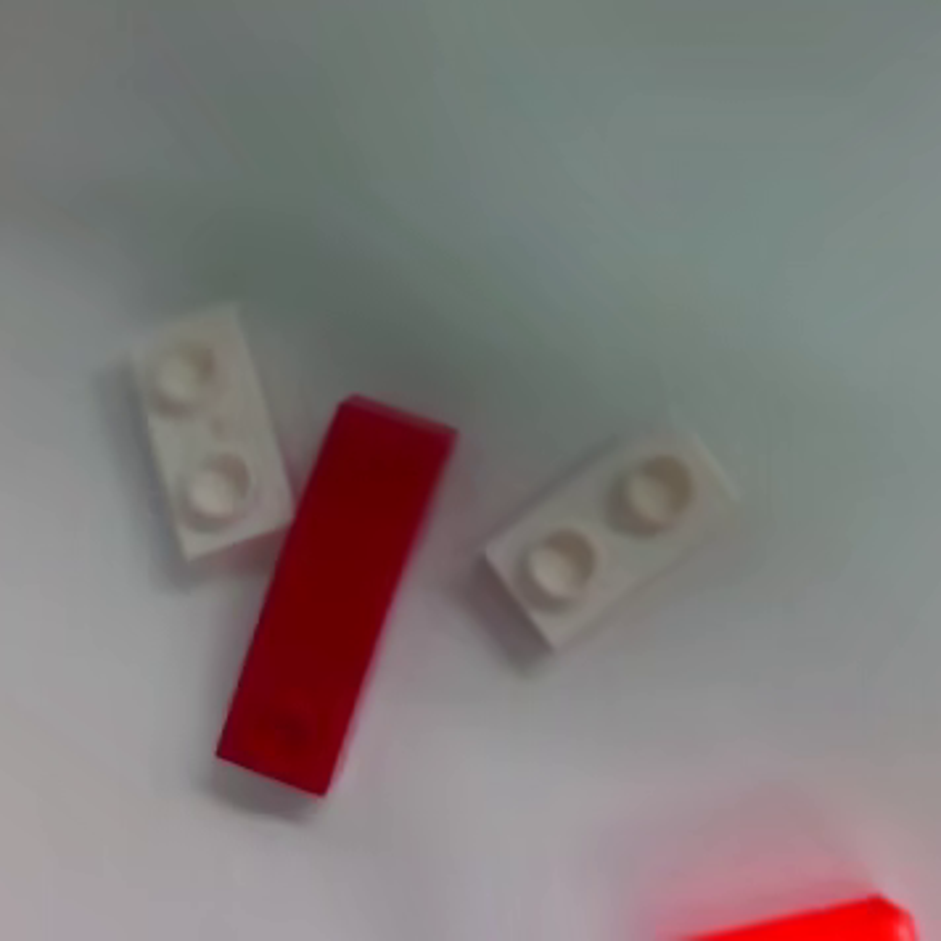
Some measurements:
I'd like to know the width of the long red block.
1.6 cm
Give an estimate of the overall length of the long red block.
4.9 cm
